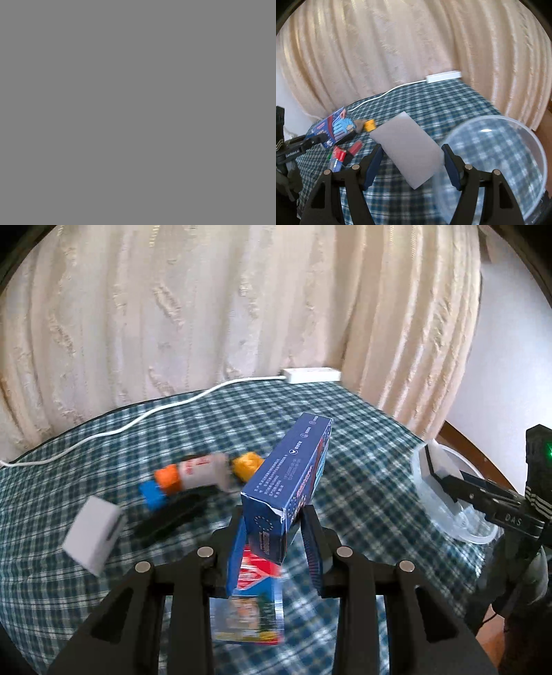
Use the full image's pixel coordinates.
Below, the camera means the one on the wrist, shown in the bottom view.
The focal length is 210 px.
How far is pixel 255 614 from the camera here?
0.130 m

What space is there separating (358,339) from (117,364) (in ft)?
1.904

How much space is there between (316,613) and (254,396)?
0.417m

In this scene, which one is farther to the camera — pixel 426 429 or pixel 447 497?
pixel 426 429

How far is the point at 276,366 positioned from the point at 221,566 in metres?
0.526

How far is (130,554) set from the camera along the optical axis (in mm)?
175

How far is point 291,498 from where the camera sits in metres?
0.092

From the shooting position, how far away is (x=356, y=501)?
0.260 m

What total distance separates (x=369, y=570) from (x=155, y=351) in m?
0.461

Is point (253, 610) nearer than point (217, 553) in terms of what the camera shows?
No

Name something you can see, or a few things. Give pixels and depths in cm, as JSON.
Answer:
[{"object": "counter", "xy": [362, 440], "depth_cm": 36.1}, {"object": "blue carton", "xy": [289, 474], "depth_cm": 10.2}]

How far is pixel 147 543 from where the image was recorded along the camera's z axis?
187 millimetres

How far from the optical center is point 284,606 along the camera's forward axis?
6.32 inches

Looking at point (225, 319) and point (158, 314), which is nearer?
point (158, 314)

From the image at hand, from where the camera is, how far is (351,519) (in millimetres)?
239

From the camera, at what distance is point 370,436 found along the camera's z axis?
1.232 feet

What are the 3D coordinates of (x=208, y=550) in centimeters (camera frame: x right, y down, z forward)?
(-2.6, 3.8, 7.6)

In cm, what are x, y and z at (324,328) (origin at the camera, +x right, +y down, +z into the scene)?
(14.4, -34.6, 49.1)
